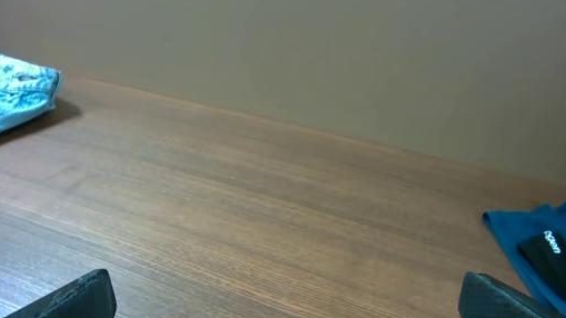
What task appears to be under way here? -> It isn't clear, but it may involve handling the soft-looking items on the wooden surface, as nothing is being held yet.
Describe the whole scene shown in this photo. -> A brown wood-grain surface stretches across the view, with a plain greyish-beige wall behind it. A light blue and white patterned item is partly visible at the left edge, and a folded-looking dark blue cloth item with a black patch lies at the right edge. Two dark gripper fingertips show at the bottom corners.
What's the camera's distance to pixel (96,157) (millimetres)? Just the number. -> 499
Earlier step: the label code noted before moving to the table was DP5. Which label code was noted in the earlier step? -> The label code noted was DP5.
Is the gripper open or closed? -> The gripper is open, with its two fingertips far apart.
depth of the plain beige wall located at (333,36)
Answer in millimetres. Just the number. -> 560
What's nearer the camera in this picture, pixel (502,128) or pixel (500,297)? -> pixel (500,297)
